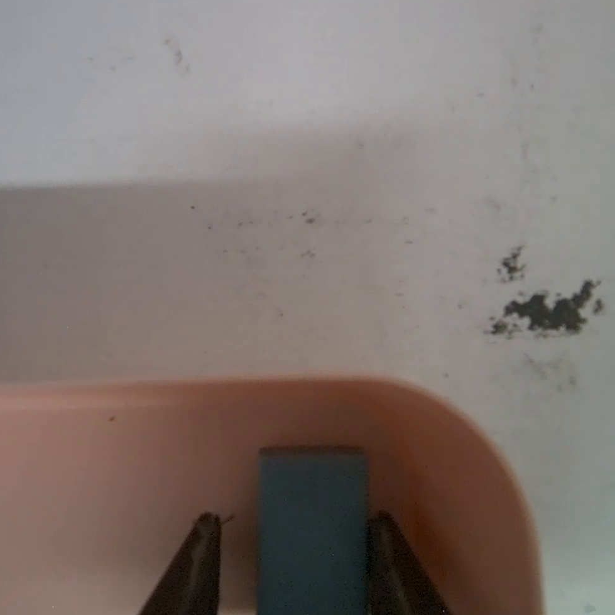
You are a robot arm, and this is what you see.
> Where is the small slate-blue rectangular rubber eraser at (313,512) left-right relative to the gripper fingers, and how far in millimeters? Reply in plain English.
About 3 millimetres to the right.
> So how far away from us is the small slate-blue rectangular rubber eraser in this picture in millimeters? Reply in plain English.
It's 92 millimetres away.
